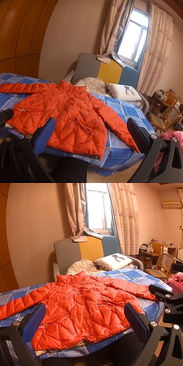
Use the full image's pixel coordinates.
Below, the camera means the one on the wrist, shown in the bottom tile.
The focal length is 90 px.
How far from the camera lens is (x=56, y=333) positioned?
30.4 cm

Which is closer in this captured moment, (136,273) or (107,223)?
(136,273)

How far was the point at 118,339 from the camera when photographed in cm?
33.4

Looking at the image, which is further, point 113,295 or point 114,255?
point 114,255

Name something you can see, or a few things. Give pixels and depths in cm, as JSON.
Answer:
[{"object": "pillow", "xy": [113, 261], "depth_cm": 123.7}, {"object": "chair", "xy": [162, 266], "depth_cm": 136.1}, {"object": "quilt", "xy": [81, 266], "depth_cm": 126.2}, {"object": "jacket", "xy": [81, 308], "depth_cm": 43.0}, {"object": "bed", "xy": [142, 276], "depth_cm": 81.7}, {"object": "headboard", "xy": [84, 248], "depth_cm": 142.6}]

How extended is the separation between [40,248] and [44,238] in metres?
0.193

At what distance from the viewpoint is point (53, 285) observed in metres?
0.669

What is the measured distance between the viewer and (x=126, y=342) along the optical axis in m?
0.303

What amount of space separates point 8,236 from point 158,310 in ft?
7.192

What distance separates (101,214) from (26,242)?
1.510 meters

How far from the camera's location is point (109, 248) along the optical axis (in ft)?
5.173

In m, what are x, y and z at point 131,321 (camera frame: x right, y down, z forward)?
(0.050, 0.056, 0.097)

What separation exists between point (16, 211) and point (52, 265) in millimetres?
1293

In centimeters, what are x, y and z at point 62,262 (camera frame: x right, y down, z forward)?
(-42.5, -17.8, 132.5)

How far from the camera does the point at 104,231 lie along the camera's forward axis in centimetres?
176.7

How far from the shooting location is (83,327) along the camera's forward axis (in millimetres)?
340

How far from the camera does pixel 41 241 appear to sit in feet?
4.584

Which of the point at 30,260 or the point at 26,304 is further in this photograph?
the point at 30,260
